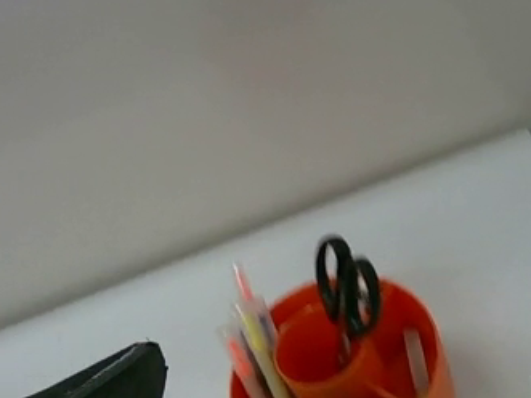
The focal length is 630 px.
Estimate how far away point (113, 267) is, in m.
0.668
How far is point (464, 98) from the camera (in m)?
0.606
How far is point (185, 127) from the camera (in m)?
0.568
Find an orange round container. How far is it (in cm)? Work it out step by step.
Location: (374, 389)
Endpoints: (294, 393), (453, 393)
Size in the image = 453 − 294 = 159 px
True size ≈ 10.5 cm
Distance = focal length × true size / size in the image = 630 × 10.5 / 159 = 41.6 cm
